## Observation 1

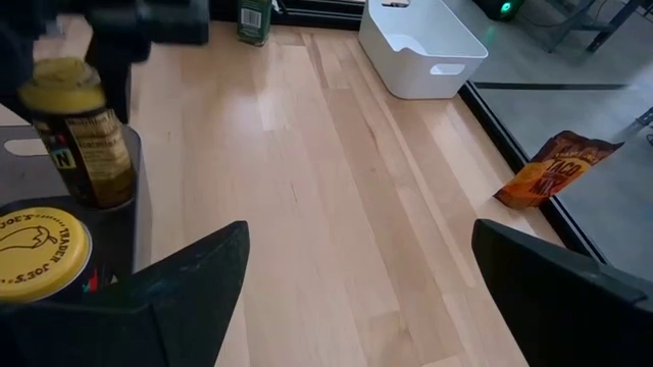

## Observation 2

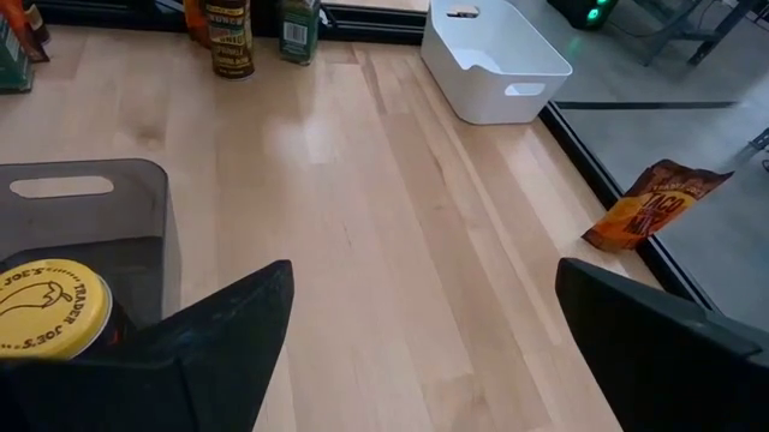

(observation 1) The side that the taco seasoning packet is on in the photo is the right.
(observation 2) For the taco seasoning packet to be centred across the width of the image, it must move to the left.
